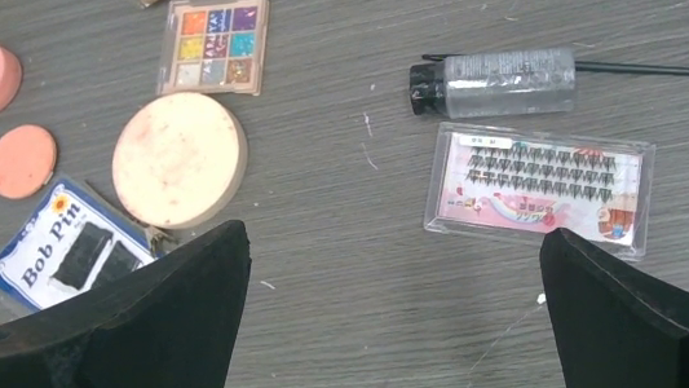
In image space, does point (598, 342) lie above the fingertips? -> No.
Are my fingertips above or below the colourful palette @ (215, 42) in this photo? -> The fingertips appear below the colourful palette @ (215, 42) in the photo.
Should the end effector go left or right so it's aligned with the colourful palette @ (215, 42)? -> I'm going with left.
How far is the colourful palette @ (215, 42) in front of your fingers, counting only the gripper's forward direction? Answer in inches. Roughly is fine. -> Around 9 inches to go.
